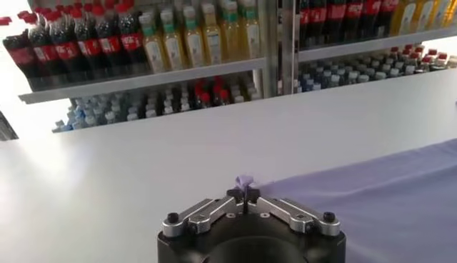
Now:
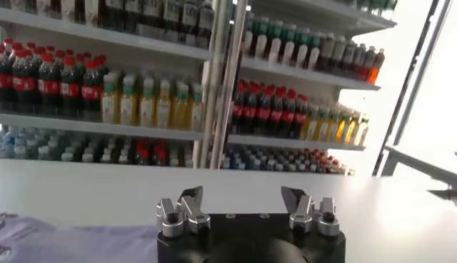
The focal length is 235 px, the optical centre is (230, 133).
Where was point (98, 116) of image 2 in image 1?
[147, 68]
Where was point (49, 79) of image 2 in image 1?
[87, 38]
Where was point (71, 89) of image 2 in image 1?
[112, 43]
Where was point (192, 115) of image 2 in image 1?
[248, 39]
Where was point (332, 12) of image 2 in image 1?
out of view
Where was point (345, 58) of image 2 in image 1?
out of view
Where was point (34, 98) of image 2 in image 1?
[82, 64]
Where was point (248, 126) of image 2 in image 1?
[318, 35]
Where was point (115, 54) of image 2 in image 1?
out of view
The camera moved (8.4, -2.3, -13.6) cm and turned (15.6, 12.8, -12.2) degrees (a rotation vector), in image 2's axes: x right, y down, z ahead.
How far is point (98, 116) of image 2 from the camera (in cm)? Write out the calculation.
Same point in image 1: (147, 68)
Lens distortion: small
With the camera's turn undone = (147, 68) rotated by (-15.6, -12.8, 12.2) degrees = (98, 108)
Parallax in y = 108 − 116 = -8 px, too small to triangulate
Depth ≈ 96.2 cm
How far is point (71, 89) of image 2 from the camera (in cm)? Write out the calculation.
Same point in image 1: (112, 43)
Lens distortion: small
With the camera's turn undone = (112, 43) rotated by (-15.6, -12.8, 12.2) degrees = (68, 74)
Parallax in y = 74 − 89 = -15 px
Pixels from centre = 74 − 133 = -59 px
Depth = (focal length × move down − pixels from centre × move ahead) ÷ parallax = (235 × (-2.3) − (-59) × (-13.6)) ÷ (-15) = (-540.5 − 802.4) ÷ (-15) = -1342.9 ÷ (-15) = 89.5 cm
